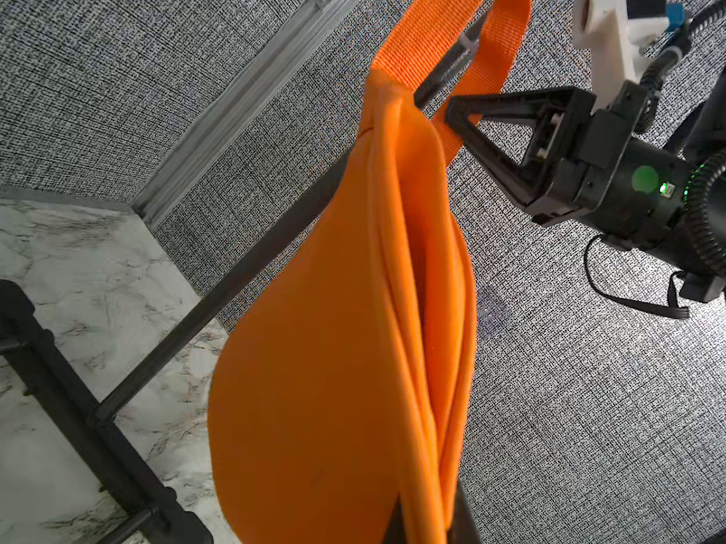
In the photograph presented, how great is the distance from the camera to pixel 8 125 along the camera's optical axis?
0.457 metres

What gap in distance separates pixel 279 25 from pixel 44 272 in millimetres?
416

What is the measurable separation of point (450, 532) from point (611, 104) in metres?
0.217

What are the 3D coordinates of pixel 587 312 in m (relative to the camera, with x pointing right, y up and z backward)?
(0.347, -0.058, -0.494)

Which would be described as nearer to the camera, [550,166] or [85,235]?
[550,166]

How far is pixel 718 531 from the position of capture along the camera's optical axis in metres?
0.454

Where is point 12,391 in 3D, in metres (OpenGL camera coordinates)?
(-0.289, -0.095, -0.349)

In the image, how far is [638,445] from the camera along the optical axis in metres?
0.481

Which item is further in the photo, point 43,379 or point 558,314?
point 558,314

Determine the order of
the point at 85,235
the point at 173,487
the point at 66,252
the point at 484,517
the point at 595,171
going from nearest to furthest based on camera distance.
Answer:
1. the point at 595,171
2. the point at 173,487
3. the point at 66,252
4. the point at 85,235
5. the point at 484,517

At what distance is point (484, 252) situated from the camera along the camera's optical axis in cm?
53.3

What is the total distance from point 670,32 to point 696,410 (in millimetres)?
522

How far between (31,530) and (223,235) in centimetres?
42.4

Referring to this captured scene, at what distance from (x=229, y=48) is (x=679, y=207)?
0.569 metres

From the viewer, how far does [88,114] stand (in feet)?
1.642

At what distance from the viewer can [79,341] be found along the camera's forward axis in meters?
0.419

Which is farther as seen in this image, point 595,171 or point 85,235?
point 85,235

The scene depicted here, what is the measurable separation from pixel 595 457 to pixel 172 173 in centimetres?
81.0

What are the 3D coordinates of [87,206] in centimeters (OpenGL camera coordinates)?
(-36.4, 8.0, -55.6)

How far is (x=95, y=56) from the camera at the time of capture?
0.455 meters

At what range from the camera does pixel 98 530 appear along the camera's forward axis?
1.055ft

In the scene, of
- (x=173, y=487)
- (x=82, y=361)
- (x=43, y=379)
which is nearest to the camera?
(x=43, y=379)

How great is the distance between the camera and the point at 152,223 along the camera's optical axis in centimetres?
67.8
